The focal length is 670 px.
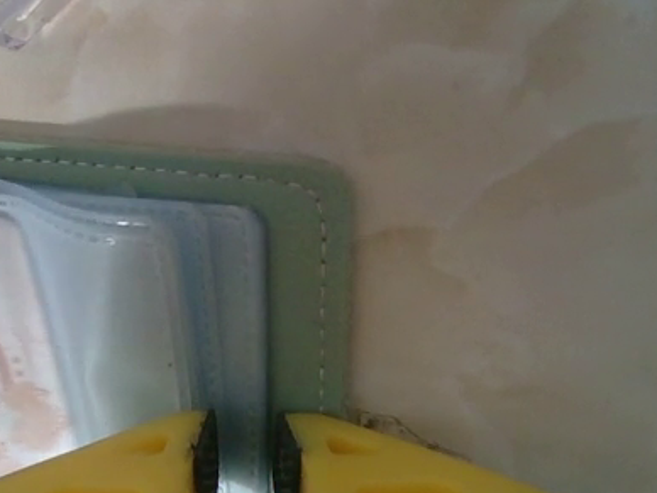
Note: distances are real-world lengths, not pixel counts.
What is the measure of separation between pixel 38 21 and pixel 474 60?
2.21 inches

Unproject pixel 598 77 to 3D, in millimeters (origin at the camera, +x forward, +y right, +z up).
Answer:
(70, 27, 17)

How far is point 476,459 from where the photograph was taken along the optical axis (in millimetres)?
92

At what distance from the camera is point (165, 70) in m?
0.081

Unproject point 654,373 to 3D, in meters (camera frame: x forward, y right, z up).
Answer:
(0.081, 0.036, -0.014)

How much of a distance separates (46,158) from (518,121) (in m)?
0.062

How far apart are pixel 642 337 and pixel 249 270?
0.150ft

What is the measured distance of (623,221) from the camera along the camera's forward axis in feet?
0.247

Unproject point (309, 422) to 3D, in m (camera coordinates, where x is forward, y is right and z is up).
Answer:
(0.087, -0.003, -0.022)

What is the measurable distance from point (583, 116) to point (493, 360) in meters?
0.031

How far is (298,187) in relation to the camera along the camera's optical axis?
82mm

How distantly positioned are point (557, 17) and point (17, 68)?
0.069 meters

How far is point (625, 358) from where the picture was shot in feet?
0.267

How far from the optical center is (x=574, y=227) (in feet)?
0.252

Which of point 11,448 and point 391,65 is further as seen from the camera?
point 11,448

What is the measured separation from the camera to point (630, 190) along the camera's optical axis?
0.074m

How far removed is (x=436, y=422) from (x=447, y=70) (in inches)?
1.80

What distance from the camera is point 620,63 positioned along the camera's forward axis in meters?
0.069

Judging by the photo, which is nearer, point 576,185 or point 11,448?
point 576,185

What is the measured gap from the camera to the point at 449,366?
88 millimetres
